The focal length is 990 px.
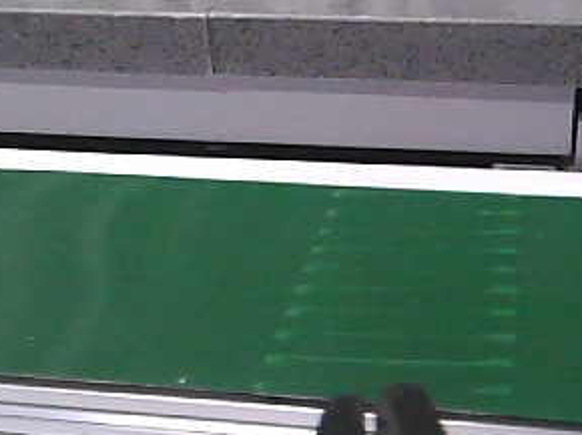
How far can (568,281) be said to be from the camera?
0.351 metres

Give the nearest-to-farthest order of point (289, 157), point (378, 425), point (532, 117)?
point (378, 425)
point (532, 117)
point (289, 157)

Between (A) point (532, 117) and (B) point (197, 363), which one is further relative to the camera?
(A) point (532, 117)

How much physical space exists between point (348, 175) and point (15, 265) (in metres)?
0.259

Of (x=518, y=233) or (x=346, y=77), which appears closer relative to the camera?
(x=518, y=233)

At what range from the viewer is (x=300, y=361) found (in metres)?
0.320

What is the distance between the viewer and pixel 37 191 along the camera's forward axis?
44.5 cm

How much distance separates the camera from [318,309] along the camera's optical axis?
34.6 centimetres

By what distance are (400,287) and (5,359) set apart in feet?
0.446

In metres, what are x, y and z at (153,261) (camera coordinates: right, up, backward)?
(-0.052, -0.017, -0.383)

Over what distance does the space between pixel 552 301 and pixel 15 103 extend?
0.435 meters

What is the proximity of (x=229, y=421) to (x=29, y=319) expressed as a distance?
8.6cm

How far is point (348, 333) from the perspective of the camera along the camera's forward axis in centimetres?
33.3

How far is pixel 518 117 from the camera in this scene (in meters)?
0.584

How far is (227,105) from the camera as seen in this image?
625 millimetres

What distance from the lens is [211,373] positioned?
318 millimetres

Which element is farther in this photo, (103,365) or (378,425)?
(103,365)

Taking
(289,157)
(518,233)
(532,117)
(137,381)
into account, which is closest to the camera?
(137,381)

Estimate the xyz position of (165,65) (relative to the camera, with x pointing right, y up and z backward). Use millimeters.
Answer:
(-76, 93, -608)

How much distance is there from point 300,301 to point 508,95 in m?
0.277

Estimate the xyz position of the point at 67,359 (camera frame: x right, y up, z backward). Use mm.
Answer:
(-72, -46, -330)

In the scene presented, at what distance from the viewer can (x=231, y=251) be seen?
15.22 inches

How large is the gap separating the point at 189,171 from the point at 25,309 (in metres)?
0.271
